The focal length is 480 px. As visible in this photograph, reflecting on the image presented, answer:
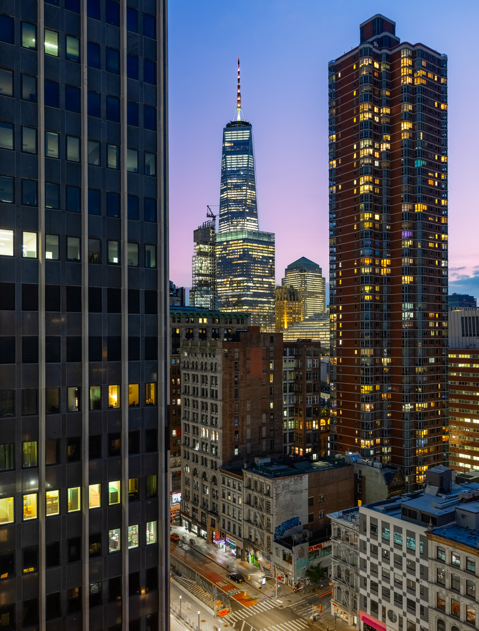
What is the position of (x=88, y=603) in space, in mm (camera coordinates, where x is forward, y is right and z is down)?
(40438, -12770, 24348)

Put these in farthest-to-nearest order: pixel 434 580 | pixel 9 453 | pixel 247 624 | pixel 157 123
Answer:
1. pixel 247 624
2. pixel 434 580
3. pixel 157 123
4. pixel 9 453

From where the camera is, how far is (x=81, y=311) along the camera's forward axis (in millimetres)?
41844

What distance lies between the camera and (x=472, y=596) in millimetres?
55969

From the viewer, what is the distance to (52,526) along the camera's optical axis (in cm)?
3984

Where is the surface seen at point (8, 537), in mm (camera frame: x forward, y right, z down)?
(38312, -18502, 17811)

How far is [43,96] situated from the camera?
40.4 metres

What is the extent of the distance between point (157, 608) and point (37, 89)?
4714cm

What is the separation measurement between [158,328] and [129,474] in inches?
531

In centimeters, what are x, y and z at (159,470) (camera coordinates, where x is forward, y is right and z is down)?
(4466, -750, 1444)

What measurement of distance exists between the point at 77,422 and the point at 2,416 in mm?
5895

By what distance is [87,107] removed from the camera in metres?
42.5

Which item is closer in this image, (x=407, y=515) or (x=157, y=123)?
(x=157, y=123)

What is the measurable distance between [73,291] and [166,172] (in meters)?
15.1

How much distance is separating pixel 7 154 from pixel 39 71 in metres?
7.73

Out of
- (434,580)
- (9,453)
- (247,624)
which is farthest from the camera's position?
(247,624)

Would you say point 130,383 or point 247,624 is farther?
point 247,624

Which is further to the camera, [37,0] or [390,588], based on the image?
[390,588]

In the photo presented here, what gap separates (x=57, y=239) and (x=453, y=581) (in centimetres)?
5980

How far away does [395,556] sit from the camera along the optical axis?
66.9 m

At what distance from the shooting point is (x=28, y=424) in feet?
129

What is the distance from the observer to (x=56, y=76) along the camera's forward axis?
41219mm

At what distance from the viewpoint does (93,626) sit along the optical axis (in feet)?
134
